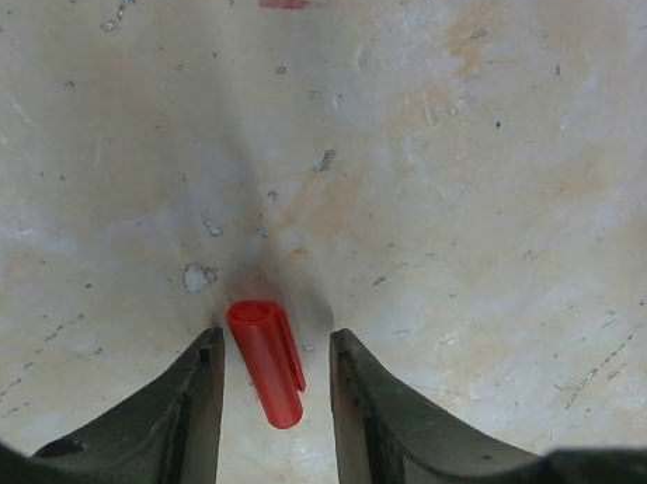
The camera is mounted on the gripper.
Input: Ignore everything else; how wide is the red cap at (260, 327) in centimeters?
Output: About 1.4 centimeters across.
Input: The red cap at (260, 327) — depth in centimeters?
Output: The camera is 13.9 centimeters from the red cap at (260, 327).
